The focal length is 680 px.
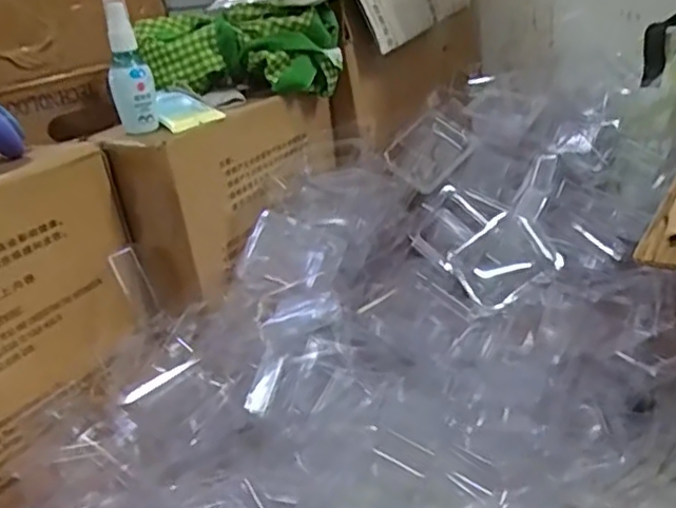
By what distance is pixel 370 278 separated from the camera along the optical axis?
70.1 cm

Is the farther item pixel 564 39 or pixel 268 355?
pixel 564 39

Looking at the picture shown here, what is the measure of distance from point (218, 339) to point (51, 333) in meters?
0.145

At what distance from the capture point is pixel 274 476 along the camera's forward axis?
53.1 cm

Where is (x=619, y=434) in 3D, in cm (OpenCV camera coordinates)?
(23.1, 14.8, 55.9)

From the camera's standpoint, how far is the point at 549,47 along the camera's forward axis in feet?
3.340

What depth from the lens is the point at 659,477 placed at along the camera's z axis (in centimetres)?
52.5

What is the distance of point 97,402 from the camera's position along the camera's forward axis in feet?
2.028

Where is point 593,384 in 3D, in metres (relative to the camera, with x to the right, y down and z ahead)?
(0.221, 0.113, 0.590)

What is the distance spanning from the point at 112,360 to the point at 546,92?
56.7cm

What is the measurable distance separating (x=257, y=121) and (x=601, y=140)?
417 mm

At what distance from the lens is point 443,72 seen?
0.995 metres

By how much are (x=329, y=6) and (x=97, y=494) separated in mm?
556

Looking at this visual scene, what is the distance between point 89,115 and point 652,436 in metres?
0.713

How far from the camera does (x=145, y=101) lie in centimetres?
64.1

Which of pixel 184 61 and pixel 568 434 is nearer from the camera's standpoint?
pixel 568 434

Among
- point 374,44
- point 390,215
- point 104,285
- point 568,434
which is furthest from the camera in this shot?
point 374,44

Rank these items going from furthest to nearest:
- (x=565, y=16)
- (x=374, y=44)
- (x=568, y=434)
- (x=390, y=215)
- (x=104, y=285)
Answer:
(x=565, y=16) > (x=374, y=44) > (x=390, y=215) > (x=104, y=285) > (x=568, y=434)

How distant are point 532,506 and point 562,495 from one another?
0.028 m

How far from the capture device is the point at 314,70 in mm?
749

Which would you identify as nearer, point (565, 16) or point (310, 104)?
point (310, 104)

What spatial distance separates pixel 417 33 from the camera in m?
0.862

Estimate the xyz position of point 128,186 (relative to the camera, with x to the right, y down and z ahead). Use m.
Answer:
(-0.197, -0.064, 0.641)
